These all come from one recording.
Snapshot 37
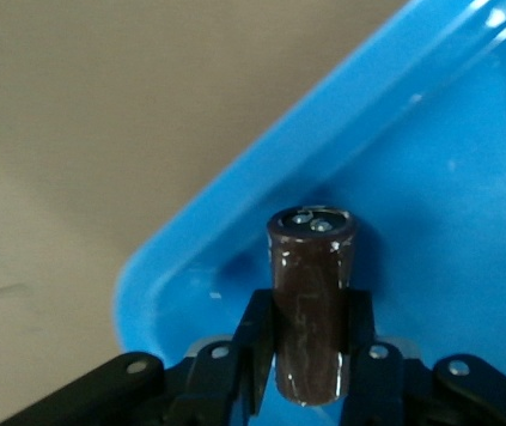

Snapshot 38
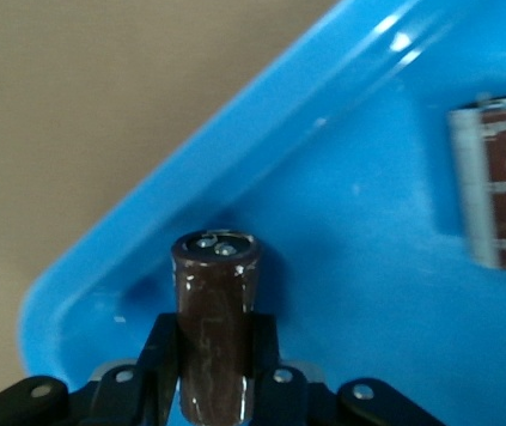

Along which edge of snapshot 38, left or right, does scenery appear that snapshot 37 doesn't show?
right
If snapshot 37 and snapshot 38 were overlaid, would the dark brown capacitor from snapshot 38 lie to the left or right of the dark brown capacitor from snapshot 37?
left
